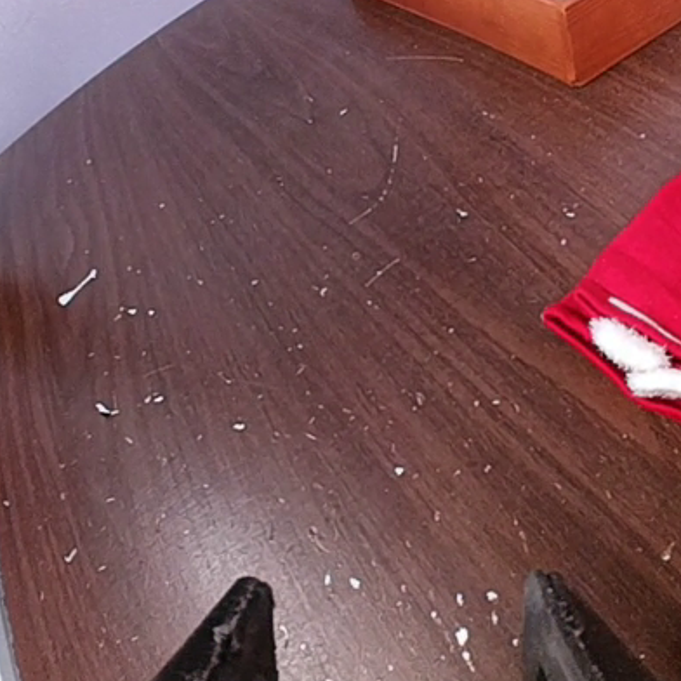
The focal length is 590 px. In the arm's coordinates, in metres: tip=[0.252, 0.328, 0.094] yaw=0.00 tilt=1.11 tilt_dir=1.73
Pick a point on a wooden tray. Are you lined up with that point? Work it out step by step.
Wooden tray: at (575, 37)
Spot straight below the gripper: (487, 638)
Error right in the image ≈ 0.081 m
Error up in the image ≈ 0.241 m
Image right, in the arm's axes = (cos(yaw), sin(yaw)) = (cos(0.00), sin(0.00)) = (1.000, 0.000)
Image up, in the arm's axes = (-sin(yaw), cos(yaw)) = (0.000, 1.000)
Move = error right × image right + error up × image up = 0.081 × (1.000, 0.000) + 0.241 × (0.000, 1.000) = (0.081, 0.241) m
Goal = tip + move = (0.252, 0.328) + (0.081, 0.241) = (0.333, 0.569) m
Length of the move = √(0.081² + 0.241²) = 0.254 m
Lined up (within 0.02 m)? 0.254 ≥ 0.02, so no
